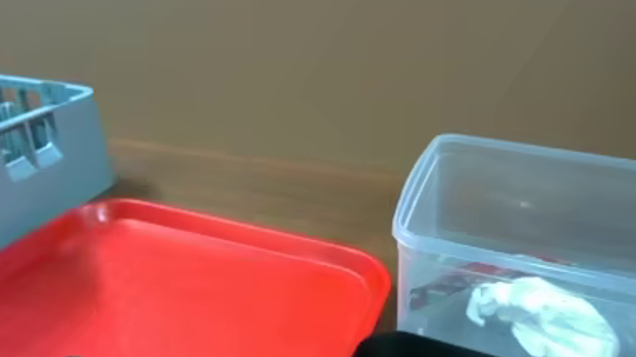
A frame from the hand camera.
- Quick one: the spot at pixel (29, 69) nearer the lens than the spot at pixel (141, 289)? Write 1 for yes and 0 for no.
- 0
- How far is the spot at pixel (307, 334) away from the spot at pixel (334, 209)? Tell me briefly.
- Best guess: 19.0 centimeters.
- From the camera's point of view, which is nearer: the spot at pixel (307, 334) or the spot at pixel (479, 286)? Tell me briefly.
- The spot at pixel (479, 286) is closer.
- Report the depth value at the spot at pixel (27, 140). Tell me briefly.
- Its depth is about 47.7 centimeters.
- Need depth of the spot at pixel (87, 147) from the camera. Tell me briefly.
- Approximately 54.1 centimeters.
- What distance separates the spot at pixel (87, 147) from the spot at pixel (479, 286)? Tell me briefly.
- ~40.8 centimeters
